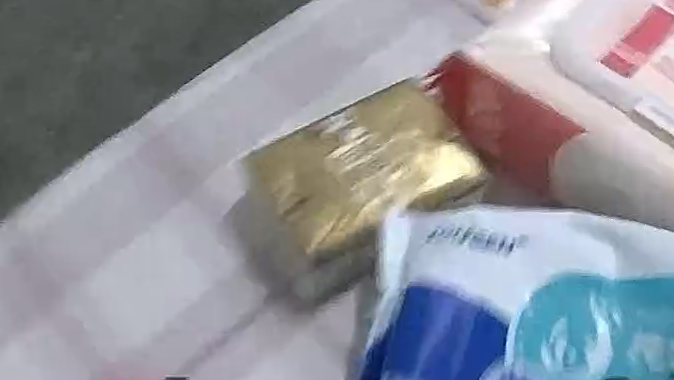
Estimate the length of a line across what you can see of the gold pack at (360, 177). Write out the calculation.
True size: about 8.6 cm
Opposite edges: (248, 254), (447, 119)
Size in pixels = sqrt((447 - 248)^2 + (254 - 119)^2) = 240 px
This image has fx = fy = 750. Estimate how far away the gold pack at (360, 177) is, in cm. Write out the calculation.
Distance from the camera = focal length * true size / size in pixels = 750 * 8.6 / 240 = 26.9 cm
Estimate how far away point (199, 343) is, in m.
0.248
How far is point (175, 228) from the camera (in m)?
0.273
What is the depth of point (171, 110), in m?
0.302
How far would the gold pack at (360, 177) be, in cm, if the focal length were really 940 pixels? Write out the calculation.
Distance from the camera = focal length * true size / size in pixels = 940 * 8.6 / 240 = 33.7 cm
